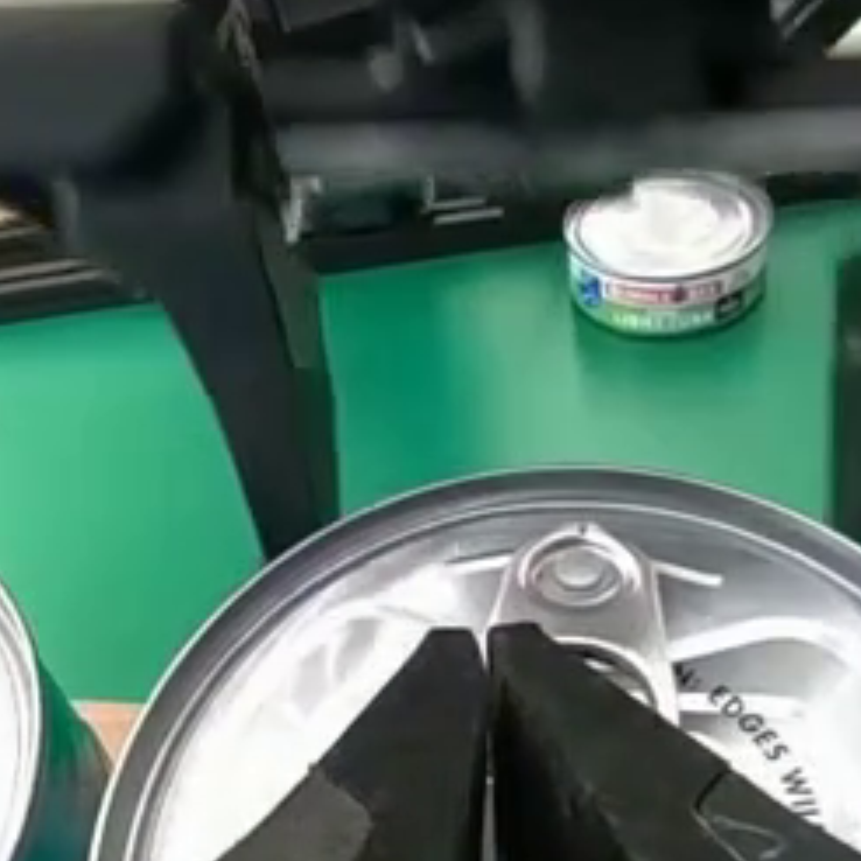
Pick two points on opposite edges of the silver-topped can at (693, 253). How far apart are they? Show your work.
Real size: about 6.2 cm
Edge pixels: (568, 253), (764, 253)
Size in pixels = 764 - 568 = 196 px
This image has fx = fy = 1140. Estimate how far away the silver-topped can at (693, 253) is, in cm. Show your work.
Distance = focal length * real size / size in pixels = 1140 * 6.2 / 196 = 36.1 cm
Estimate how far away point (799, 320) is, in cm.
36.8
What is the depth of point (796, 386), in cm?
35.1
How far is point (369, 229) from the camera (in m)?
0.42
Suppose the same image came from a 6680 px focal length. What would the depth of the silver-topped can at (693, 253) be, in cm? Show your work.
Distance = focal length * real size / size in pixels = 6680 * 6.2 / 196 = 211.3 cm
